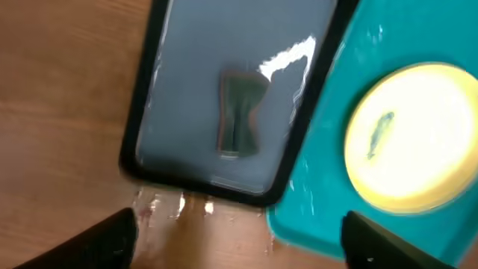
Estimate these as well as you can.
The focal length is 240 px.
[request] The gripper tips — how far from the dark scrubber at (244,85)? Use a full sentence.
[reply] From the fingertips, the distance to the dark scrubber at (244,85) comes to 20.7 cm.
